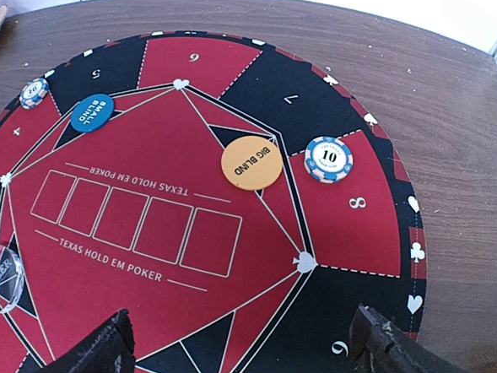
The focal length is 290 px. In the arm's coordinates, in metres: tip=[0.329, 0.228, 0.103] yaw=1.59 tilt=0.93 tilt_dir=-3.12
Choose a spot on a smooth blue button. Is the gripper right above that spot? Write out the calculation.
Smooth blue button: at (94, 111)
Going straight down, the gripper lands at: (246, 327)
Offset right in the picture ≈ -0.145 m
Offset up in the picture ≈ 0.187 m
Picture right, in the arm's axes = (cos(yaw), sin(yaw)) = (cos(1.59), sin(1.59)) = (-0.019, 1.000)
Picture up, in the arm's axes = (-sin(yaw), cos(yaw)) = (-1.000, -0.019)
Move = offset right · picture right + offset up · picture up = -0.145 · (-0.019, 1.000) + 0.187 · (-1.000, -0.019) = (-0.184, -0.149) m
Goal = tip + move = (0.329, 0.228) + (-0.184, -0.149) = (0.145, 0.079) m
Length of the move = √((-0.184)² + (-0.149)²) = 0.237 m
Lined up (within 0.02 m)? 0.237 ≥ 0.02, so no
